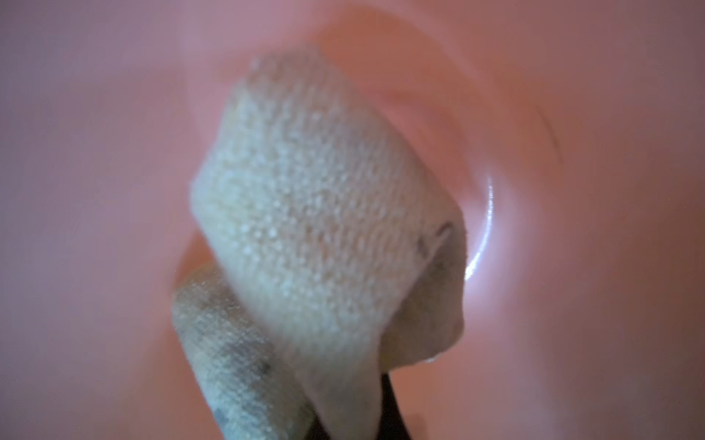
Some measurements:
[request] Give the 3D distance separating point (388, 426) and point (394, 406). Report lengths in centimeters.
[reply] I get 0.7 cm.
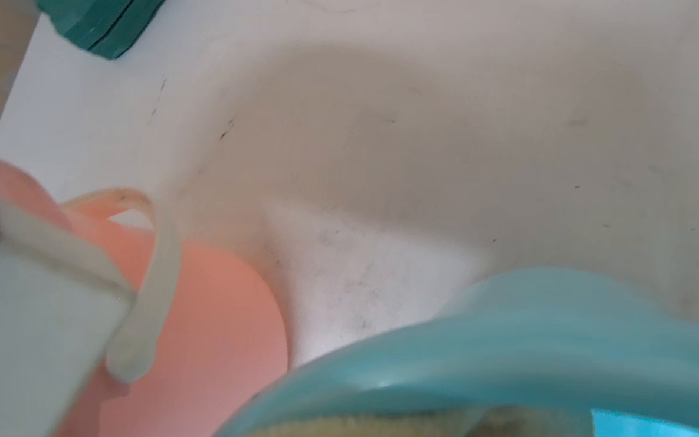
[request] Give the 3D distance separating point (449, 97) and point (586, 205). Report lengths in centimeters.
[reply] I get 12.9 cm.
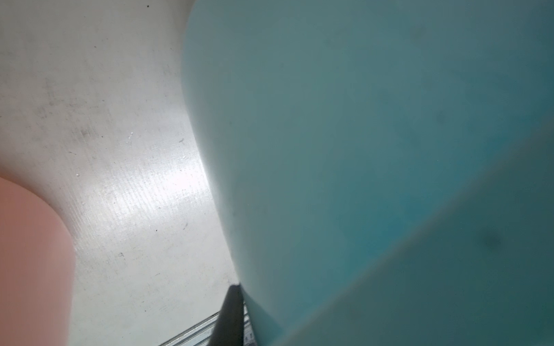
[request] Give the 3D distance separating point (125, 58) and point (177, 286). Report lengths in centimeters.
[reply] I get 27.0 cm.
